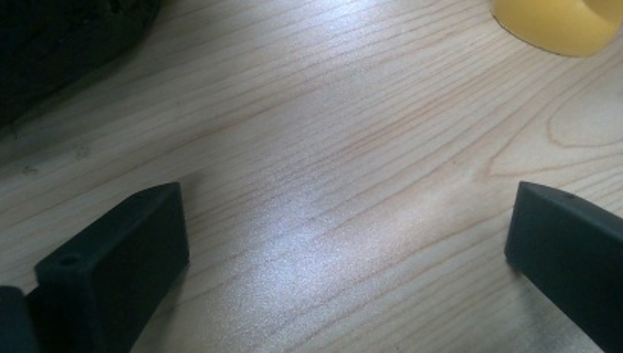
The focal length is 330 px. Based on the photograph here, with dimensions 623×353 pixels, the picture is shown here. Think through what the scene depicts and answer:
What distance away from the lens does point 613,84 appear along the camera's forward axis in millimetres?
125

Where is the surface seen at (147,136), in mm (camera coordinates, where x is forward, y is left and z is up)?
(113, 56, 14)

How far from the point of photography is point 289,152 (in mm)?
114

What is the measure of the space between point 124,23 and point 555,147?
152 millimetres

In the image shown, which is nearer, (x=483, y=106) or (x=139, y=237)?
(x=139, y=237)

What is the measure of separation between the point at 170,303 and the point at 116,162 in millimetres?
50

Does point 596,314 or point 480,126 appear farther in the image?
point 480,126

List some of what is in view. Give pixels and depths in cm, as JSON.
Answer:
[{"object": "dark bag", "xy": [49, 46], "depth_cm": 9.0}]

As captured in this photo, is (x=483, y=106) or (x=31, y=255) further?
(x=483, y=106)

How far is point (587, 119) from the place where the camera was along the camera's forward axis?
0.389ft

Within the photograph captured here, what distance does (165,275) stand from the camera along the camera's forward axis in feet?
0.25

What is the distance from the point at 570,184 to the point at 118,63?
0.17 meters

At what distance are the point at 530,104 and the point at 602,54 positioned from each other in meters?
0.04

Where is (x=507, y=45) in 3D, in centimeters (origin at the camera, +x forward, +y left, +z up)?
(13.5, -8.1, 5.4)

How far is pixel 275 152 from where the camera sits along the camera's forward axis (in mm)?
114

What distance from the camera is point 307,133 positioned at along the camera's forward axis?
0.383 ft

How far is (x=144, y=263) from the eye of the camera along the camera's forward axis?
69 millimetres

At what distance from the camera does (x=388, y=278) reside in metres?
0.10
